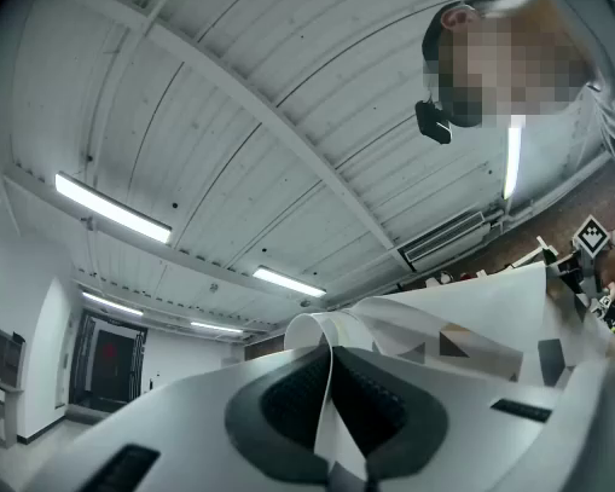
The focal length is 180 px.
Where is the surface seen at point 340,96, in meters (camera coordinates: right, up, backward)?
(0.211, 1.103, -1.126)

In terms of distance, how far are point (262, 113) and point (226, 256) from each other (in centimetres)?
187.9

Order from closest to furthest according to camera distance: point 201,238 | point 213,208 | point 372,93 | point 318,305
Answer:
point 372,93 → point 213,208 → point 201,238 → point 318,305

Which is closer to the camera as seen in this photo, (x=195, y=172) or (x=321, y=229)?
(x=195, y=172)

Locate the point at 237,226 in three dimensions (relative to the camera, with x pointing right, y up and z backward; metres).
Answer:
(-0.790, 0.222, -2.021)

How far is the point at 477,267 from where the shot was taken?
2.183m

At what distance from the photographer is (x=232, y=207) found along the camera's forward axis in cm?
181.2

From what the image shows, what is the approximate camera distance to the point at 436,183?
69.68 inches

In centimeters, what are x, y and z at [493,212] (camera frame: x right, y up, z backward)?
(282.6, 58.6, -197.9)

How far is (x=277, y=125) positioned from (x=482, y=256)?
10.950 feet

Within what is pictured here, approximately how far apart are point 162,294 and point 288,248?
2.750 m

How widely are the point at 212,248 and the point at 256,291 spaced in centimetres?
99.4

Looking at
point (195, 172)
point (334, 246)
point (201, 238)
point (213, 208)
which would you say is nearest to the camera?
point (195, 172)

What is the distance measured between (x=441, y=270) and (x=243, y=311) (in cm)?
415.8

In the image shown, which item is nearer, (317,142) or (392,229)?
(317,142)

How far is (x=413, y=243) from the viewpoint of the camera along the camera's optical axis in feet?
7.817

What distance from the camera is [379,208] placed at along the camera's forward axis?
2031mm

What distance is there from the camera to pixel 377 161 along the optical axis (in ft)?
5.123

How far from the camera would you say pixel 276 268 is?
9.120 feet

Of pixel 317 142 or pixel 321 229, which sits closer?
pixel 317 142

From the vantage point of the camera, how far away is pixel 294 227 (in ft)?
7.046

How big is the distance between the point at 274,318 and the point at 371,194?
13.332 feet

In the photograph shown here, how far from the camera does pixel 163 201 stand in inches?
63.05
